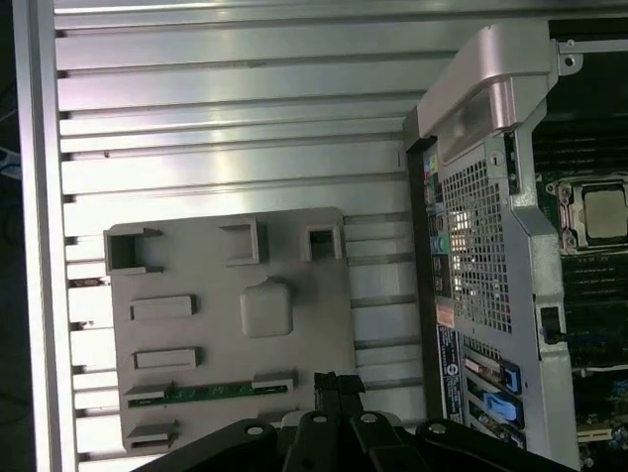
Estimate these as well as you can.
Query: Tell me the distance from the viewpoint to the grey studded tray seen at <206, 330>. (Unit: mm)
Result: That's 357 millimetres.
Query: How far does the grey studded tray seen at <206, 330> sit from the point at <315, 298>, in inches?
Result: It comes to 4.1 inches.
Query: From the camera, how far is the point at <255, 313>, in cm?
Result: I'd estimate 22.5 centimetres.
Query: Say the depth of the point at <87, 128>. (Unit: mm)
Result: Somewhere near 370 millimetres.
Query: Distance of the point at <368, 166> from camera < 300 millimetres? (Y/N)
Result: N.
